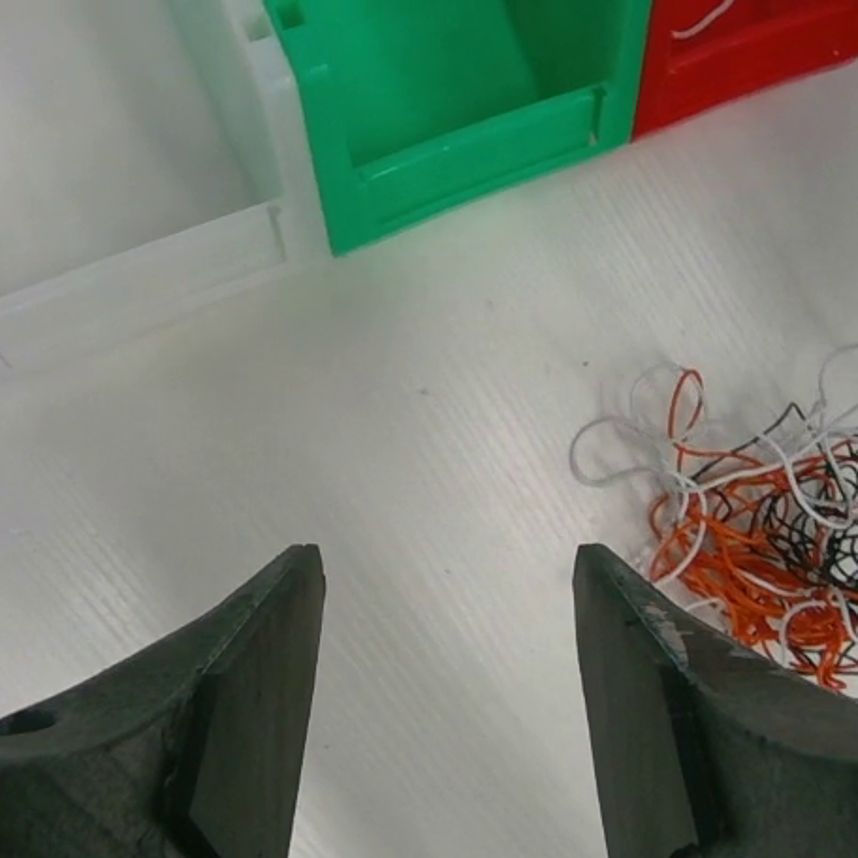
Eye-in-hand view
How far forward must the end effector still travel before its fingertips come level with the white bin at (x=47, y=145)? approx. 17.7cm
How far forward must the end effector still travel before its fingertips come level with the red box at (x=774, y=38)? approx. 22.8cm
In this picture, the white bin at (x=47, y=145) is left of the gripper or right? left
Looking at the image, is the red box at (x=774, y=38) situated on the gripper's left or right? right
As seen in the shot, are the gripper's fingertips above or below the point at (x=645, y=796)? above
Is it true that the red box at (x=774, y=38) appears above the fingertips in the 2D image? yes
